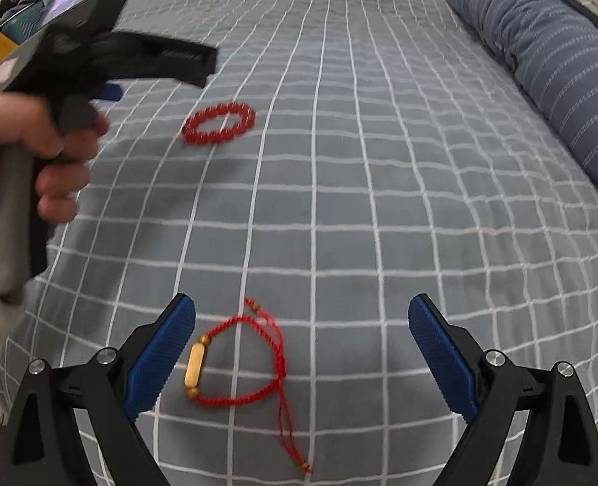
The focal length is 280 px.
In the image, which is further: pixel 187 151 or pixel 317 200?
pixel 187 151

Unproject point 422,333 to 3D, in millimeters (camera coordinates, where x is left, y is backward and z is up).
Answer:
(-50, -105, -38)

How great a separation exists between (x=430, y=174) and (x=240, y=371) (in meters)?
0.236

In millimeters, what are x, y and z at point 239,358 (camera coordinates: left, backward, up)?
(38, -172, -76)

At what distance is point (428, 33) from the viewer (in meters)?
0.494

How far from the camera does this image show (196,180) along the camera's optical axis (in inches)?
9.46

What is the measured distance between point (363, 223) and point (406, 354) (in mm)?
107

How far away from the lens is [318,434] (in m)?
0.147

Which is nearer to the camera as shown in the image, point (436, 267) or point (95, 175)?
point (436, 267)

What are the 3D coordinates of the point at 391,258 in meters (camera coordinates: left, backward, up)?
(-0.070, -0.209, -0.012)

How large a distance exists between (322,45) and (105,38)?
430 millimetres

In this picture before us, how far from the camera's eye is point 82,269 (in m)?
0.197

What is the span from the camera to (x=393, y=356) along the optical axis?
176 millimetres

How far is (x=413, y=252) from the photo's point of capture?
211 mm

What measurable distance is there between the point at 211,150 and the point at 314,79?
18.9 cm

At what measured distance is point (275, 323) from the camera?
184 millimetres

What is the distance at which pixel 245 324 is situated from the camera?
18.3 centimetres

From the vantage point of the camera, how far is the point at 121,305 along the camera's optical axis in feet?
0.602

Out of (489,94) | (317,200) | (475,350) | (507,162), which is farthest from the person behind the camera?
(489,94)

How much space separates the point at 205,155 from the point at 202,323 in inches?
6.32

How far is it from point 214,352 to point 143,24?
2.944 ft

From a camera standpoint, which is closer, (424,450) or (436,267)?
(424,450)

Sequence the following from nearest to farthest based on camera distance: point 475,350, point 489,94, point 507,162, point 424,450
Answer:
1. point 475,350
2. point 424,450
3. point 507,162
4. point 489,94
